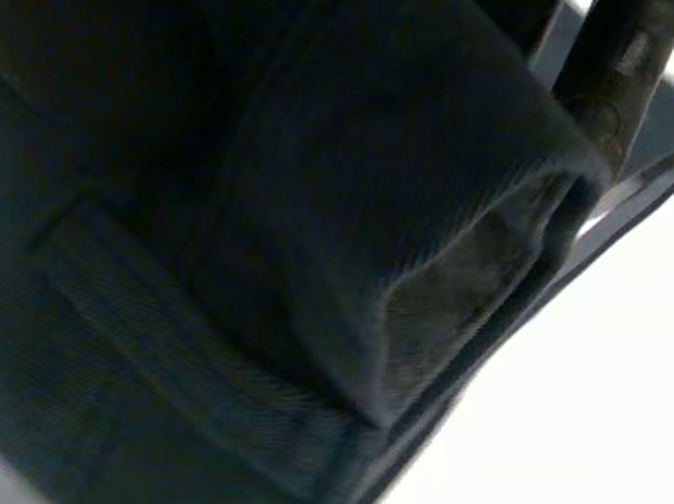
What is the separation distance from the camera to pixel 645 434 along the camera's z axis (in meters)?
0.23

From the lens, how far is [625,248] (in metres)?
0.28

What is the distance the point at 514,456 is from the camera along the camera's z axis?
0.20m

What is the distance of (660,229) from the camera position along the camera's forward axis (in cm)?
30.1

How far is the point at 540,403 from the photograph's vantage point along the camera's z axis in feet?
0.70

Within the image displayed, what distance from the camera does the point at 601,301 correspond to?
25.2cm

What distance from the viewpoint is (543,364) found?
221mm

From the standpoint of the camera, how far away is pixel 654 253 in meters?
0.29
